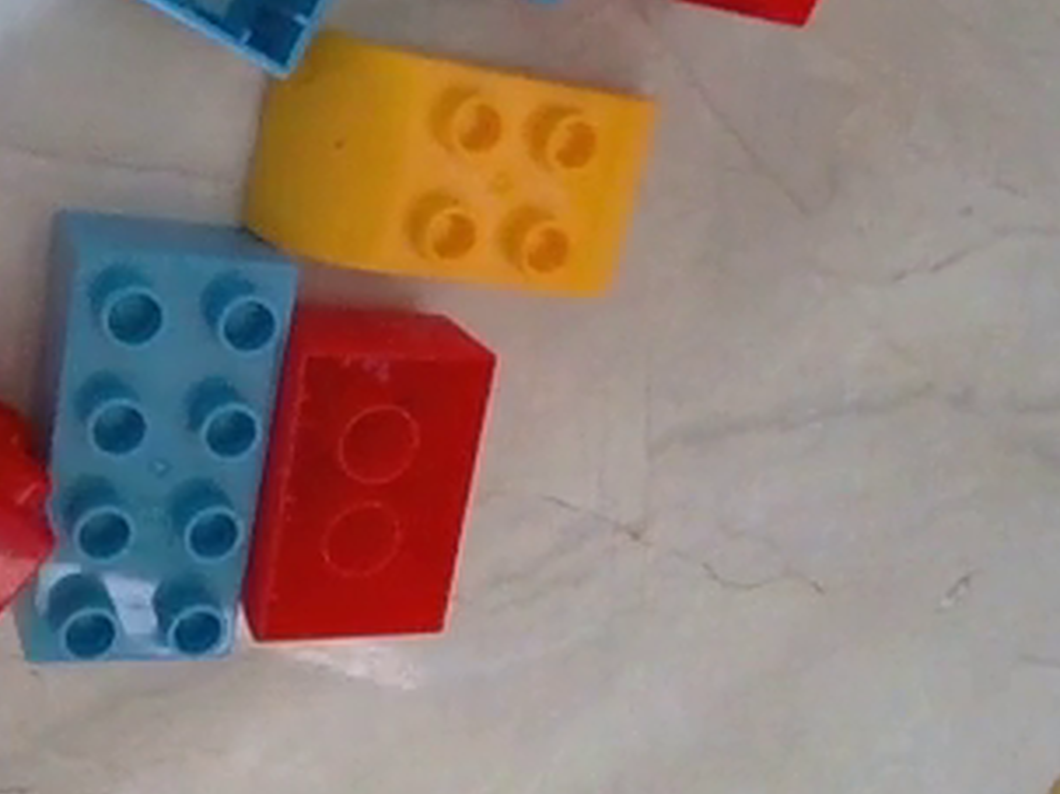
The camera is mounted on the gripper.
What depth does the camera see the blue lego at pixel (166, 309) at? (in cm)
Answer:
18.4
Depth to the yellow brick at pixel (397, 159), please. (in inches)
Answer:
7.6
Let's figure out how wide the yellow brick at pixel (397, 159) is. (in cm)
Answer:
3.1
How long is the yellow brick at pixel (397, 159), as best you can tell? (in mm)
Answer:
59
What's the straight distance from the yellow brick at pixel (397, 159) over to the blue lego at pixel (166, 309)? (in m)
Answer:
0.039
